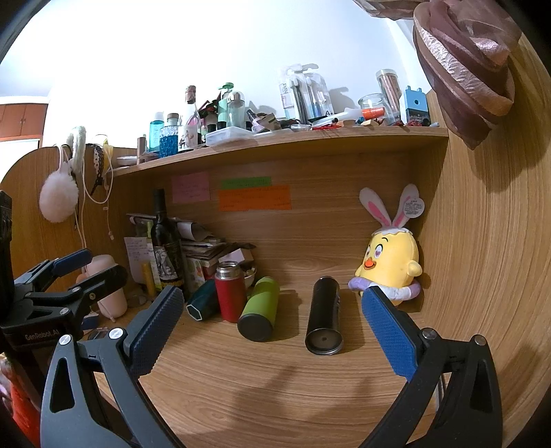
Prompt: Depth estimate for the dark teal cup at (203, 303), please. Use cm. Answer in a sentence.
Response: Along the camera's viewing axis, the dark teal cup at (203, 303) is 41.7 cm out.

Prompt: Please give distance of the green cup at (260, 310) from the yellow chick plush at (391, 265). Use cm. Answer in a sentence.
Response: Taking depth into account, the green cup at (260, 310) and the yellow chick plush at (391, 265) are 26.5 cm apart.

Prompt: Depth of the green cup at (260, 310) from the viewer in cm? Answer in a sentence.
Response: The range from the camera to the green cup at (260, 310) is 36.3 cm.

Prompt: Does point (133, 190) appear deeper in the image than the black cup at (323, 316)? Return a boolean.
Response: True

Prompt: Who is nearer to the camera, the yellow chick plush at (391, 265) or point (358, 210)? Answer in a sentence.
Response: From the camera's viewpoint, the closer of the yellow chick plush at (391, 265) and point (358, 210) is the yellow chick plush at (391, 265).

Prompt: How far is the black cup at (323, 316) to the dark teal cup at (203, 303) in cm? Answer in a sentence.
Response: Taking depth into account, the black cup at (323, 316) and the dark teal cup at (203, 303) are 24.9 cm apart.

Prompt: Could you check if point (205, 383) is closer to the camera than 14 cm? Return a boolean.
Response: False

